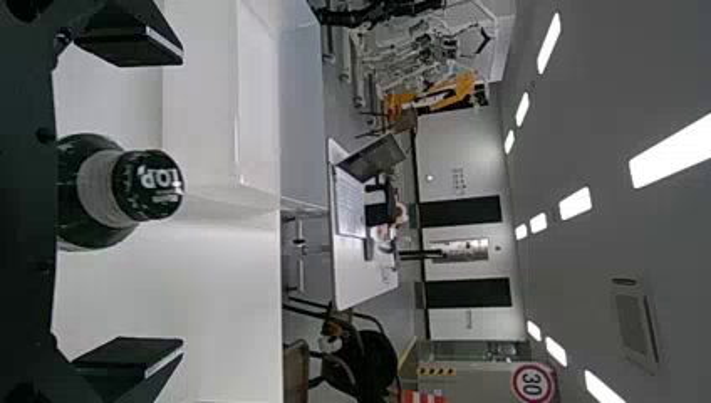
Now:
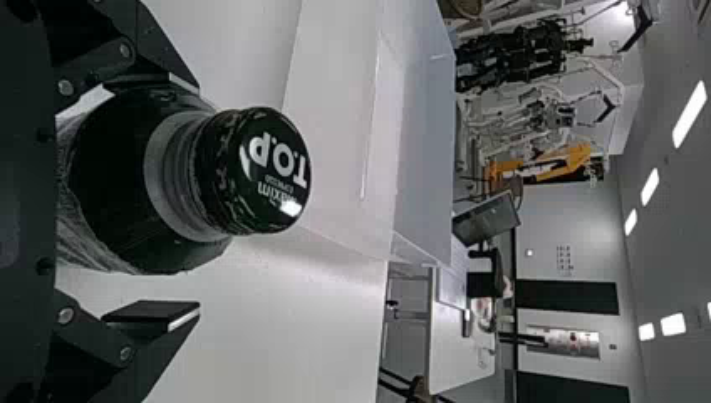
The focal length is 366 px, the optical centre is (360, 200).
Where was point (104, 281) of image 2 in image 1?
hidden
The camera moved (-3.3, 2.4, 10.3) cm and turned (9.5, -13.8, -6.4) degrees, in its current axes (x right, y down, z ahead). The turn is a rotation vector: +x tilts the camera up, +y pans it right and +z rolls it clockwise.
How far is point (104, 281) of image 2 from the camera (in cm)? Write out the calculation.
Same point in image 1: hidden, so can't triangulate
Estimated depth ≈ 18.7 cm
